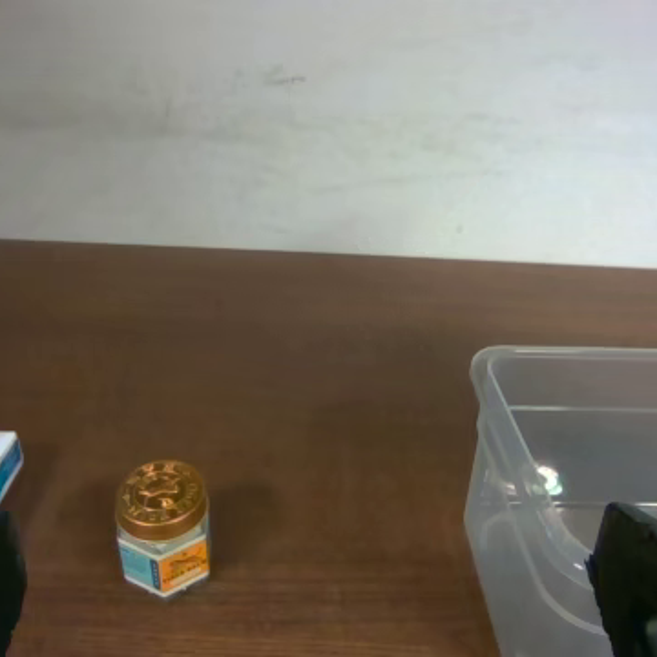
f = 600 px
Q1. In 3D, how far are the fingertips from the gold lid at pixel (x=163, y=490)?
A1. roughly 7 inches

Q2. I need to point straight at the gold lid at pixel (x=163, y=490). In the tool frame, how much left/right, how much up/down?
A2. 3 inches to the left, 4 inches down

